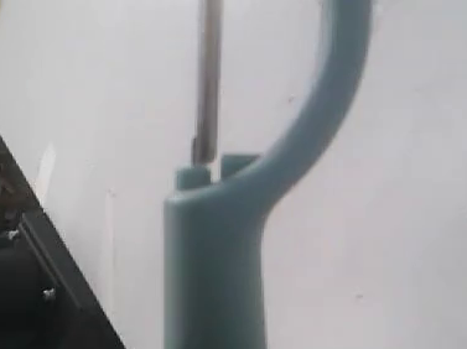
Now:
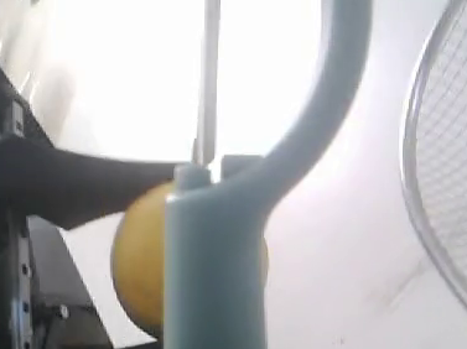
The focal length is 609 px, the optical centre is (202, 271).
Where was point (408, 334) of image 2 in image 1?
[400, 73]
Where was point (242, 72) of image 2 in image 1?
out of view
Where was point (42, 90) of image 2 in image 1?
out of view
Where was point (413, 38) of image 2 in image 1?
out of view
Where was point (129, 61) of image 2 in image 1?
out of view
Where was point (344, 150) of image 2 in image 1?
out of view
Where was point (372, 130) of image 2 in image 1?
out of view
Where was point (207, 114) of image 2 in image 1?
moved
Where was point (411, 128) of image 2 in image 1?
out of view
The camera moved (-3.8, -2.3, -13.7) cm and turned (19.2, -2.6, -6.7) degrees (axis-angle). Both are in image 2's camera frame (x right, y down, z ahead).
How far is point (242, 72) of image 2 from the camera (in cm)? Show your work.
Same point in image 1: out of view, so can't triangulate
Depth: about 58.2 cm
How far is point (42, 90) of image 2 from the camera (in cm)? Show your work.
Same point in image 1: out of view, so can't triangulate
Depth: about 122.8 cm
